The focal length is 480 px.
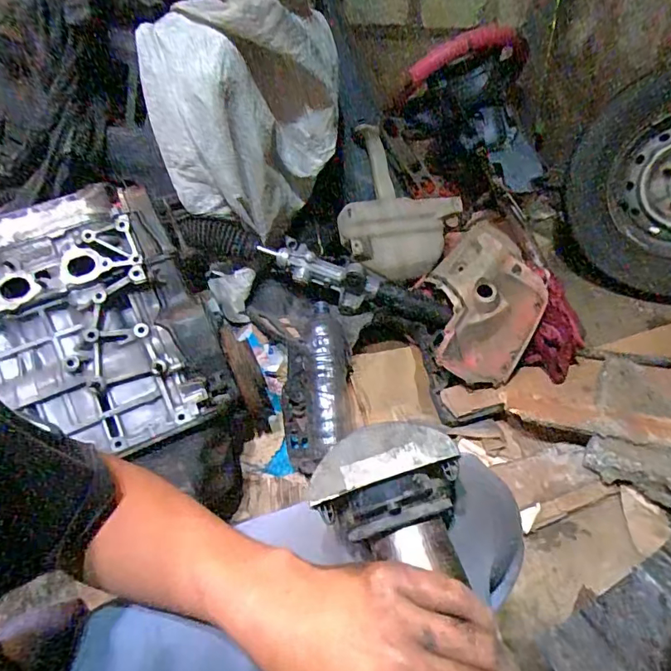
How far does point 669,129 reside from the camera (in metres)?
1.10

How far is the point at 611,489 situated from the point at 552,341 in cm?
30.0

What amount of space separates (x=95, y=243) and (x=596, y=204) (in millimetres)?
1173

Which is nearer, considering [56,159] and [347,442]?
[347,442]

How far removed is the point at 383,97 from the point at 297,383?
684mm

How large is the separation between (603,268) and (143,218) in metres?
1.15

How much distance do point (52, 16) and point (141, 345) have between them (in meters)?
0.58

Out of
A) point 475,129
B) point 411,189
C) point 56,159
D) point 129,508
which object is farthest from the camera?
point 411,189

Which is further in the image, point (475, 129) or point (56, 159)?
point (475, 129)

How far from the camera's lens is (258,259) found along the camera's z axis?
41.74 inches

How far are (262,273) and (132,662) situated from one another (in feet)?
2.71

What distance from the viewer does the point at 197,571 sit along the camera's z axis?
311mm

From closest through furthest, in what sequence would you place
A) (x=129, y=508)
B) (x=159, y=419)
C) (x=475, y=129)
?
(x=129, y=508)
(x=159, y=419)
(x=475, y=129)

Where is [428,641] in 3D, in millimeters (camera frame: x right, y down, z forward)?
(46, 151, 239)

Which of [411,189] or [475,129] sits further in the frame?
[411,189]

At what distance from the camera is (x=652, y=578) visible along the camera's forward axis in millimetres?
379

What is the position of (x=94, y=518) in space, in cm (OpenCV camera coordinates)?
(-17.9, 13.6, 36.5)

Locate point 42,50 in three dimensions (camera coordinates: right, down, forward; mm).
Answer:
(-531, -517, 863)

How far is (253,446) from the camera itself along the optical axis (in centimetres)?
93.8

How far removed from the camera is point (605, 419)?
33.27 inches

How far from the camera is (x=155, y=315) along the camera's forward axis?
755 mm

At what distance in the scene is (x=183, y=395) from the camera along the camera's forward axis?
737mm

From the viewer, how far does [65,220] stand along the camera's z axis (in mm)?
746
